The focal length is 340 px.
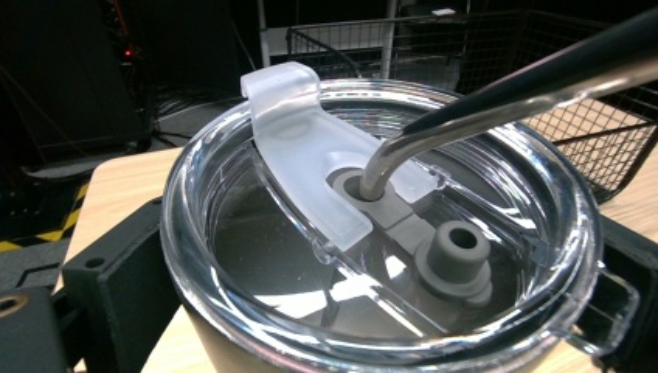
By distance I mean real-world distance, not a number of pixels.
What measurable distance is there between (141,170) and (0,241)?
56.85 inches

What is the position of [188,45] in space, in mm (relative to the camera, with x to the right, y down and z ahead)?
(-766, -767, 1824)

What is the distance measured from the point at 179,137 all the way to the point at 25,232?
749mm

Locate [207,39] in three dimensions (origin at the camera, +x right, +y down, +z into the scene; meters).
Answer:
(-0.637, -0.768, 1.750)

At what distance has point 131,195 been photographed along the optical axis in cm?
42.3

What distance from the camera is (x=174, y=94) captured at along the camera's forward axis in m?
2.136

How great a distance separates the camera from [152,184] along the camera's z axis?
438 millimetres

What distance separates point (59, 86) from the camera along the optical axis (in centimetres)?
150.4

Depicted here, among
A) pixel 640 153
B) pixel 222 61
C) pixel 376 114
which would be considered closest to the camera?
pixel 376 114

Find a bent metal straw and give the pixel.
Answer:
(497,94)

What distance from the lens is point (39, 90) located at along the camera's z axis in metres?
1.505

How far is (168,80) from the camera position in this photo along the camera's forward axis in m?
2.051

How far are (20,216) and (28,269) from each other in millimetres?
326

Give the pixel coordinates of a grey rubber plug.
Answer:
(453, 260)

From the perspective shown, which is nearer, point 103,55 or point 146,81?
point 103,55

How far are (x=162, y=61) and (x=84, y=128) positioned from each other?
613mm

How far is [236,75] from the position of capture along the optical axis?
1818 mm

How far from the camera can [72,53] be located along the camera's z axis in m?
1.437

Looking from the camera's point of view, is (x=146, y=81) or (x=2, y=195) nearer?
(x=2, y=195)
